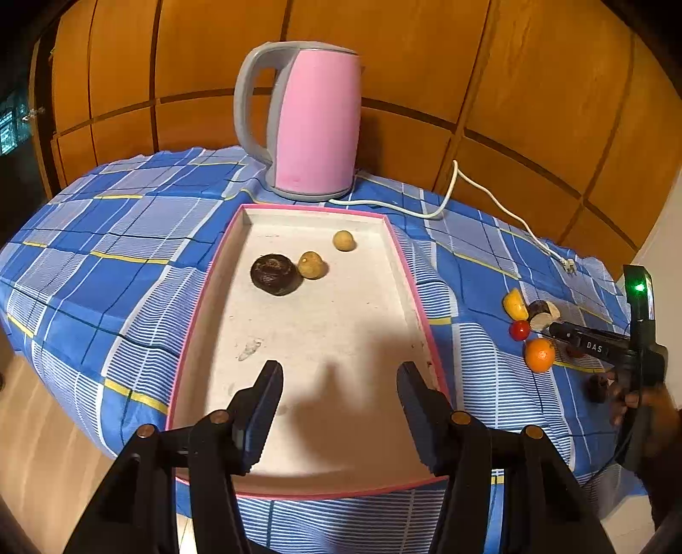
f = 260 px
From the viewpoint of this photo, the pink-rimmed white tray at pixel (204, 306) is 195 millimetres away.
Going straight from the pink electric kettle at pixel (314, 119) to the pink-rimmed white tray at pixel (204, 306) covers 266 millimetres.
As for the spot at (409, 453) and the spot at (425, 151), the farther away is the spot at (425, 151).
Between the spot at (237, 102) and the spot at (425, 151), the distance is 373 millimetres.
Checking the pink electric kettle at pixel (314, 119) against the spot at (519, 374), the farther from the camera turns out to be the pink electric kettle at pixel (314, 119).
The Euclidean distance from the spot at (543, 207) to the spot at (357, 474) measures 655 millimetres.
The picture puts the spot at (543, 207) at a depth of 455 millimetres.
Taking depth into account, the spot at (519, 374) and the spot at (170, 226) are 471 millimetres apart.
